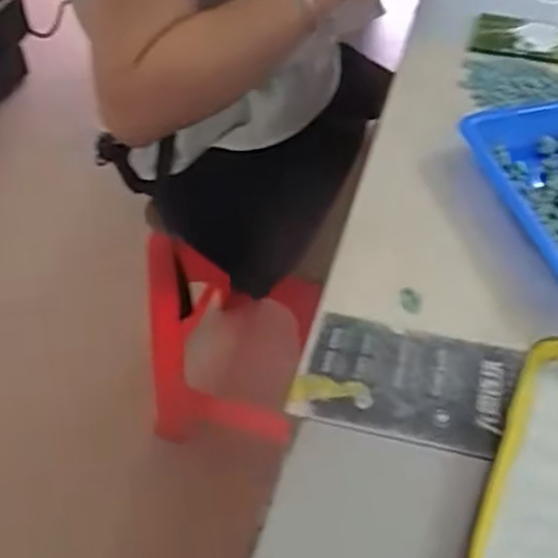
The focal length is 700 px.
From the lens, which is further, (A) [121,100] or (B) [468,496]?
(A) [121,100]

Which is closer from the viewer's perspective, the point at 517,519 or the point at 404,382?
the point at 517,519

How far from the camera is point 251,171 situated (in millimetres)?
763

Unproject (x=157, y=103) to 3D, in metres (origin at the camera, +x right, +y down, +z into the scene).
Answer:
(-0.103, -0.149, 0.603)

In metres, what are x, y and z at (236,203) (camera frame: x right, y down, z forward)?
(-0.048, -0.086, 0.801)

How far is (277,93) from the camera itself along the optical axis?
0.741 meters

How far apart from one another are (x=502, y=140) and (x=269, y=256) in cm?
40.3

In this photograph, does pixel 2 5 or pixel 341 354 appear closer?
pixel 341 354

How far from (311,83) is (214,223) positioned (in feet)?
0.654

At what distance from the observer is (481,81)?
0.555 m

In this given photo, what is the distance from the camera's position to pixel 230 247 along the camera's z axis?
2.819 ft

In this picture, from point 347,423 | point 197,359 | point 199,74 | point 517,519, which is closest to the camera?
point 517,519

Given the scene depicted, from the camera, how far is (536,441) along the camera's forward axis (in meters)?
0.310

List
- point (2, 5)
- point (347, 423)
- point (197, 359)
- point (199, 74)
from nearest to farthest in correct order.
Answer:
point (347, 423)
point (199, 74)
point (197, 359)
point (2, 5)

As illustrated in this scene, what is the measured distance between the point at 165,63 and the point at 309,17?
0.125m

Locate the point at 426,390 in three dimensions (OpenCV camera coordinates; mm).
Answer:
(75, 56, 350)

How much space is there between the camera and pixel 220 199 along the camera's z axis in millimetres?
803

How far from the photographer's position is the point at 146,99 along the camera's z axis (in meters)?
0.600

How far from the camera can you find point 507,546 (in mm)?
289

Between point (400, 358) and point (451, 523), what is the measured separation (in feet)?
0.290

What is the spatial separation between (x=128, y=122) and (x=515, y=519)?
46.0 cm

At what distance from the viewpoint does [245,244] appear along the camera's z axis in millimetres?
843

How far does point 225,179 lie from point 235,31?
0.743ft
